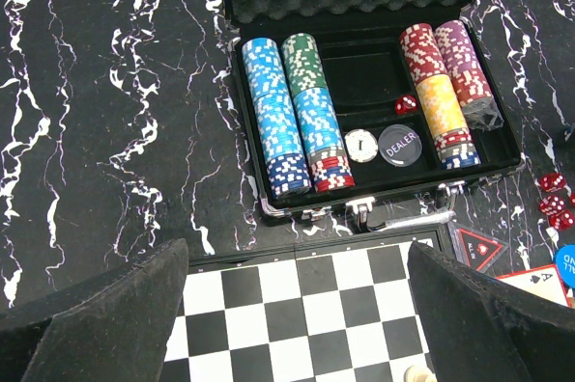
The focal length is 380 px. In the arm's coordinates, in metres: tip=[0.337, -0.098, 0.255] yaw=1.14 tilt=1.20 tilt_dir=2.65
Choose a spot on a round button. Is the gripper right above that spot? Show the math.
Round button: at (400, 146)
Going straight down, the gripper lands at: (265, 296)
Gap right in the picture ~ 0.146 m
Gap up in the picture ~ 0.167 m
Picture right, in the arm's axes = (cos(yaw), sin(yaw)) = (cos(1.14), sin(1.14)) = (0.418, 0.909)
Picture up, in the arm's axes = (-sin(yaw), cos(yaw)) = (-0.909, 0.418)
Move = gap right * picture right + gap up * picture up = 0.146 * (0.418, 0.909) + 0.167 * (-0.909, 0.418) = (-0.091, 0.203) m
New position = tip + move = (0.337, -0.098) + (-0.091, 0.203) = (0.246, 0.105) m
Distance to move = sqrt((-0.091)**2 + 0.203**2) = 0.222 m
Lined up (within 0.02 m)? 0.222 >= 0.02, so no
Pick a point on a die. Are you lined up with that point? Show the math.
Die: at (553, 181)
Going straight down, the gripper lands at: (265, 296)
Gap right in the picture ~ 0.329 m
Gap up in the picture ~ 0.134 m
Picture right, in the arm's axes = (cos(yaw), sin(yaw)) = (cos(1.14), sin(1.14)) = (0.418, 0.909)
Picture up, in the arm's axes = (-sin(yaw), cos(yaw)) = (-0.909, 0.418)
Move = gap right * picture right + gap up * picture up = 0.329 * (0.418, 0.909) + 0.134 * (-0.909, 0.418) = (0.016, 0.355) m
New position = tip + move = (0.337, -0.098) + (0.016, 0.355) = (0.353, 0.257) m
Distance to move = sqrt(0.016**2 + 0.355**2) = 0.355 m
Lined up (within 0.02 m)? 0.355 >= 0.02, so no
